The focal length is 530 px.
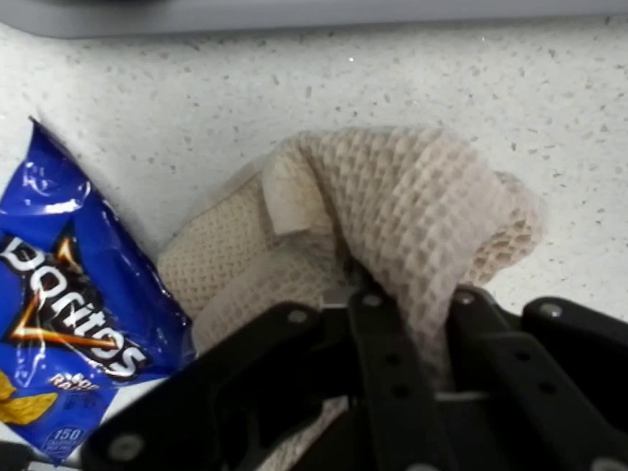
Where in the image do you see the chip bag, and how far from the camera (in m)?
[54, 285], 0.234 m

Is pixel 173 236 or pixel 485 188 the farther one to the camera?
pixel 173 236

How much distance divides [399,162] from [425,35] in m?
0.073

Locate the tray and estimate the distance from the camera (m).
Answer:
(330, 9), 0.173 m

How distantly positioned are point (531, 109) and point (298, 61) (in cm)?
9.0

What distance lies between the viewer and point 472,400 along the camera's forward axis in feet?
0.315

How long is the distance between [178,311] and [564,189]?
18.5 cm

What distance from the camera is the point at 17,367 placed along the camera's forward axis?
24.6 cm

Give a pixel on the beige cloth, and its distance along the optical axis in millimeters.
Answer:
(403, 197), 140 millimeters

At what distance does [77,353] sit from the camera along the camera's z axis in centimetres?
25.0

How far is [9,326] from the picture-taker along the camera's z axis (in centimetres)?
23.6

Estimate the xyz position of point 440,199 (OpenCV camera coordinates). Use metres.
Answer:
(0.033, -0.009, 0.138)

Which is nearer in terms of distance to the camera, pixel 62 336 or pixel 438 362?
pixel 438 362

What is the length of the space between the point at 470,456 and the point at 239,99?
0.167m

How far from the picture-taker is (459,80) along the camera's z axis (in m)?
0.199

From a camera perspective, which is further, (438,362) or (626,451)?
(438,362)

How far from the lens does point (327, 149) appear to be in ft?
0.506

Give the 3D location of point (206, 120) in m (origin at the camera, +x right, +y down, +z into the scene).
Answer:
(-0.045, -0.048, 0.220)

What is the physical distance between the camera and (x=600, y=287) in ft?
0.799

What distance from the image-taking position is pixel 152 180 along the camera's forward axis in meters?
0.240
